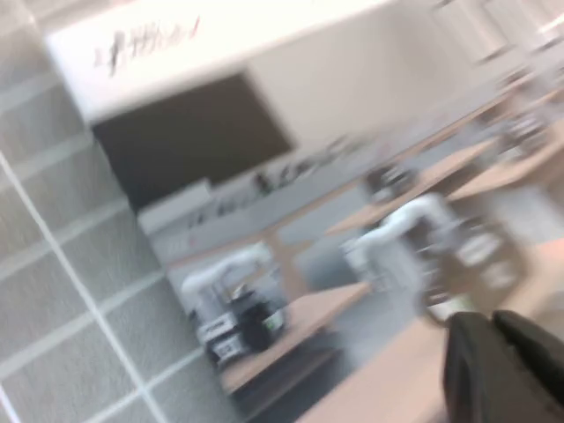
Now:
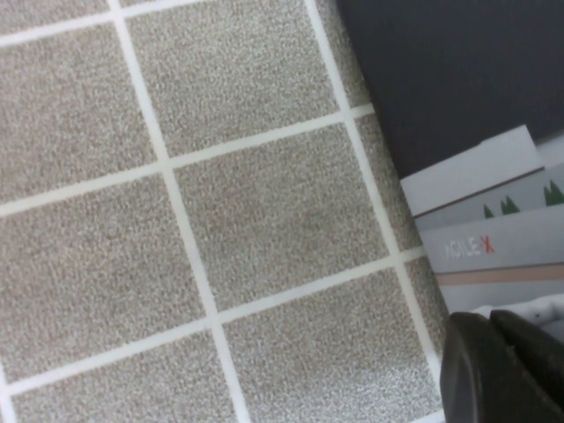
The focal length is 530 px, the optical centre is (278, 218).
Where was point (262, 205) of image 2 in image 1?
[112, 252]
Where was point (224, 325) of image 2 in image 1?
[104, 316]
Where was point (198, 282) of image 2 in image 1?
[86, 299]
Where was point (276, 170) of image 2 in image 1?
[115, 233]
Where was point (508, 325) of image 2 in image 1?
on the gripper
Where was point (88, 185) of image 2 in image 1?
[20, 266]
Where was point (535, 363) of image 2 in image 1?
on the gripper
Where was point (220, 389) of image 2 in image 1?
[109, 347]
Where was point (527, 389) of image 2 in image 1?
on the gripper
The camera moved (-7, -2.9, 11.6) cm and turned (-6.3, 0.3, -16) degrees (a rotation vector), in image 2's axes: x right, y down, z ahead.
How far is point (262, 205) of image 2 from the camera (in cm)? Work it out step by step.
In image 1: (112, 252)
Lens distortion: small
Without the rotation = (112, 252) rotated by (6.3, -0.3, 16) degrees = (114, 147)
Parallax in x = 114 - 262 = -148 px
Pixels from centre = 114 - 278 = -164 px
Depth = (focal length × move right - pixels from centre × move ahead) / parallax = (530 × (-7) - (-164) × 11.6) / (-148) = (-3710 - (-1902.4)) / (-148) = -1807.6 / (-148) = 12.2 cm
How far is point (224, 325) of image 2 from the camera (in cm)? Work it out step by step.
In image 1: (104, 316)
Lens distortion: small
Without the rotation = (104, 316) rotated by (6.3, -0.3, 16) degrees = (90, 206)
Parallax in x = 90 - 224 = -134 px
Pixels from centre = 90 - 278 = -188 px
Depth = (focal length × move right - pixels from centre × move ahead) / parallax = (530 × (-7) - (-188) × 11.6) / (-134) = (-3710 - (-2180.8)) / (-134) = -1529.2 / (-134) = 11.4 cm
